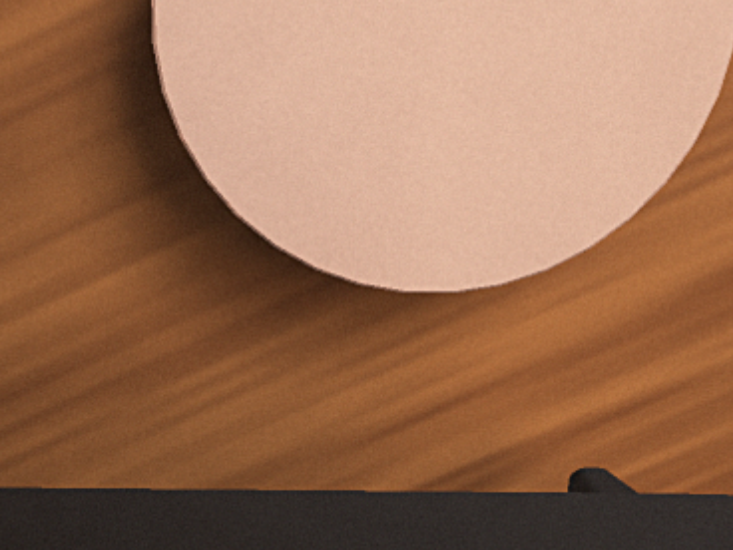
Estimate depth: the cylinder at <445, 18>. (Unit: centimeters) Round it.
13

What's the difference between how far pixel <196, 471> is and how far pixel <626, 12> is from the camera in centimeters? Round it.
4

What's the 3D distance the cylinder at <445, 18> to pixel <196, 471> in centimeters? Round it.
7

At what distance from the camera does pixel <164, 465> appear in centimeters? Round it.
17

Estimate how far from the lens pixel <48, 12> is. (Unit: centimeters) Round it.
14

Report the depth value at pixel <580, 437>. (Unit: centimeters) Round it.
17

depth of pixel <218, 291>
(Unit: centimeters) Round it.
16

